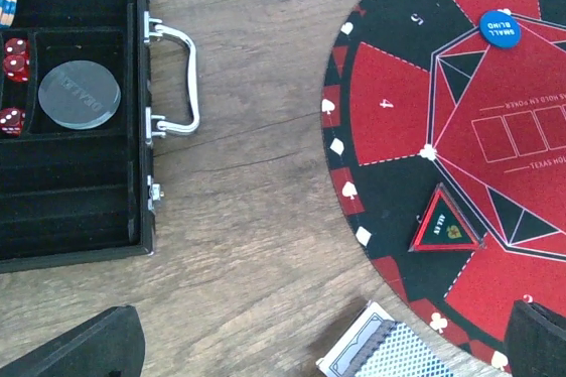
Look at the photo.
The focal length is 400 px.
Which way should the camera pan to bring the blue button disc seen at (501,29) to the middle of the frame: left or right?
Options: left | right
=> right
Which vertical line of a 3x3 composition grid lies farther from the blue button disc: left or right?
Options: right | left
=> left
